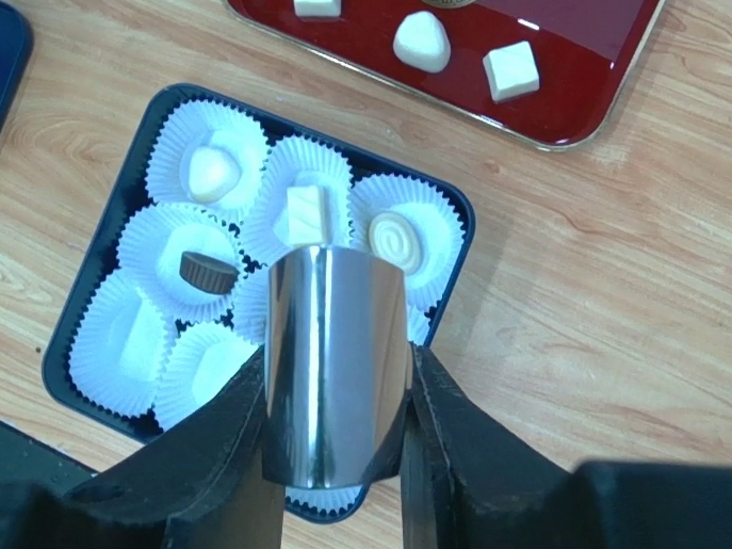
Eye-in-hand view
Operator: How much farther away does the spot at (443, 32) sit than the spot at (246, 541)? Round it.
Robot: approximately 0.31 m
Operator: How much farther away does the spot at (19, 108) sit than the dark blue box at pixel (57, 354)? Round it.
Robot: approximately 0.06 m
Operator: In three-dimensional space, how far apart are the dark brown chocolate at pixel (207, 273) and the dark blue box at pixel (57, 354)? Round it.
Robot: approximately 0.09 m
Operator: How far does the camera sit from the dark brown chocolate at pixel (207, 273)? Round it.
Robot: approximately 0.39 m
Operator: Camera-to-spot at (676, 161) range? Round it.
Robot: approximately 0.39 m
Operator: What depth would a depth sensor at the camera report for the spot at (231, 48)? Round it.
Robot: approximately 0.42 m
